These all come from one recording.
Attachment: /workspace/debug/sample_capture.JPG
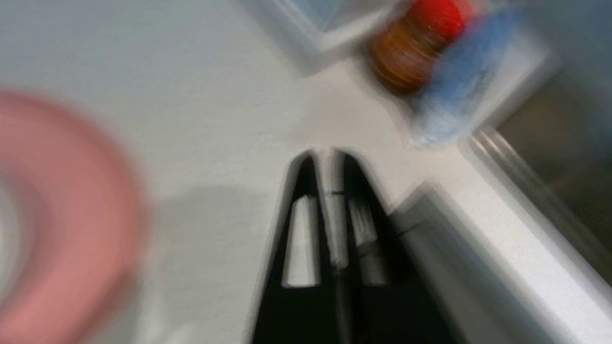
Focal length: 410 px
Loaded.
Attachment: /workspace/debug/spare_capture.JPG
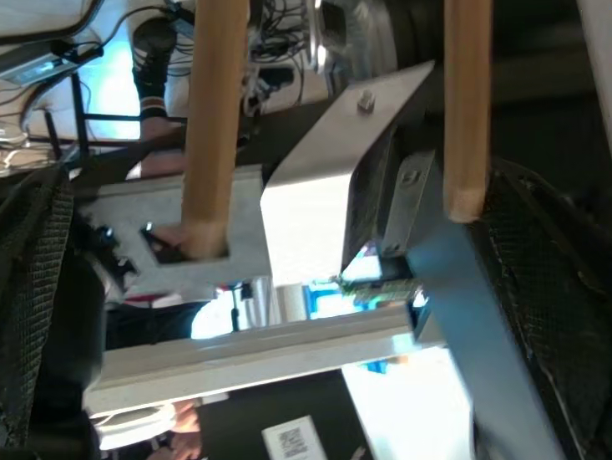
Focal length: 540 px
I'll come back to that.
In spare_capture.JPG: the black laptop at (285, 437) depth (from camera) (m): 1.02
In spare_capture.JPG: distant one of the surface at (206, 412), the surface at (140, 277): surface at (206, 412)
